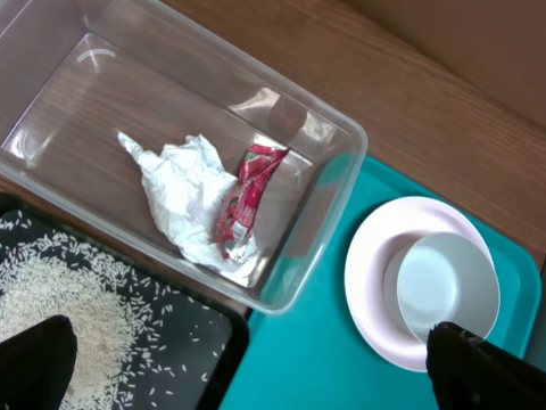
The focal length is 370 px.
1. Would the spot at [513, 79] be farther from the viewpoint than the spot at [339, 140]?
yes
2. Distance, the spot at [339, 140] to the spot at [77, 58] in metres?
0.283 meters
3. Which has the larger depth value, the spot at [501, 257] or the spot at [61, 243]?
the spot at [501, 257]
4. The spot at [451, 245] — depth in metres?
0.414 meters
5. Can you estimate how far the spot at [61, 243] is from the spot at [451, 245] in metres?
0.404 meters
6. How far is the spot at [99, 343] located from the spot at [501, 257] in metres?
0.464 meters
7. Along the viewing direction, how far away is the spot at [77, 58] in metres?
0.374 meters
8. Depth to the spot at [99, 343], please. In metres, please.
0.337 meters
